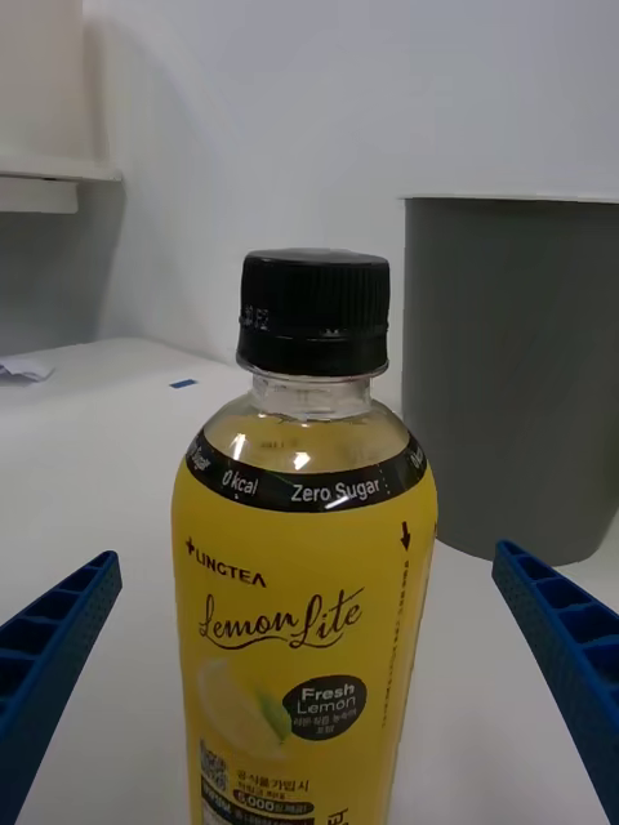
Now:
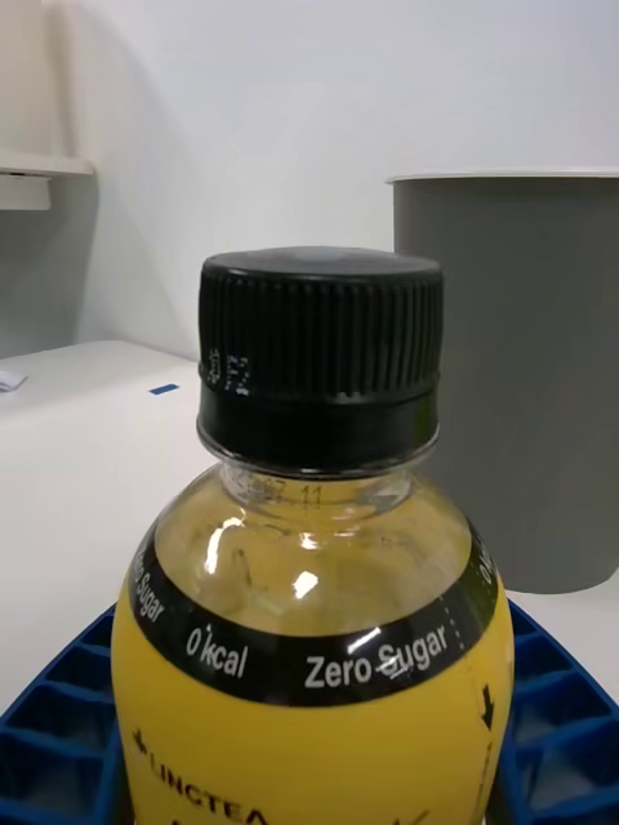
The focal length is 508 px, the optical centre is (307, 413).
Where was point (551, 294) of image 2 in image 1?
[538, 299]
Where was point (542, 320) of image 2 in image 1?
[530, 321]
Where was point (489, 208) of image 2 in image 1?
[486, 224]
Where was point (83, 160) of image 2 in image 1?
[112, 167]
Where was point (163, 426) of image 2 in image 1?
[185, 416]
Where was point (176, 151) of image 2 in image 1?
[201, 162]
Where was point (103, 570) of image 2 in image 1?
[138, 537]
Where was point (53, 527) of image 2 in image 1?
[91, 501]
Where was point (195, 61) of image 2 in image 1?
[222, 80]
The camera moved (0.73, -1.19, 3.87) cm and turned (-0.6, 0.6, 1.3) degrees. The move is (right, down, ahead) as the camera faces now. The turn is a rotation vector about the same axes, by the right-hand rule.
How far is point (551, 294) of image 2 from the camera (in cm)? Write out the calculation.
Match in image 1: (538, 299)
Lens distortion: small
Without the rotation = (538, 299) rotated by (0.6, -0.6, -1.3) degrees = (529, 289)
Parallax in x = 529 - 551 = -22 px
Pixels from centre = 529 - 307 = 222 px
Depth = (focal length * move right - pixels from centre * move ahead) / parallax = (508 * 0.73 - 222 * 3.87) / (-22) = (370.84 - 859.14) / (-22) = -488.3 / (-22) = 22.2 cm
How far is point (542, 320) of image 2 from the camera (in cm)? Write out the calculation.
Match in image 1: (530, 321)
Lens distortion: small
Without the rotation = (530, 321) rotated by (0.6, -0.6, -1.3) degrees = (522, 311)
Parallax in x = 522 - 542 = -20 px
Pixels from centre = 522 - 307 = 215 px
Depth = (focal length * move right - pixels from centre * move ahead) / parallax = (508 * 0.73 - 215 * 3.87) / (-20) = (370.84 - 832.05) / (-20) = -461.21 / (-20) = 23.1 cm
